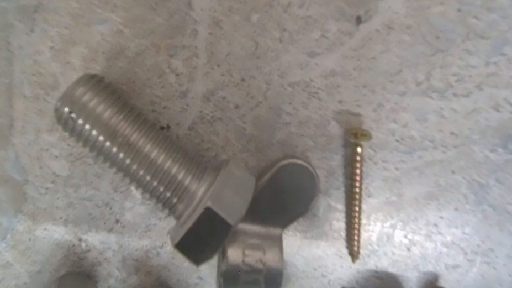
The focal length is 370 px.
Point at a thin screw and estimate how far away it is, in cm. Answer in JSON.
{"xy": [358, 135], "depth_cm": 9.8}
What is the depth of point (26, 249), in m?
0.115
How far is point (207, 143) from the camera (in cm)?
10.4
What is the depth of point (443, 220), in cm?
10.9
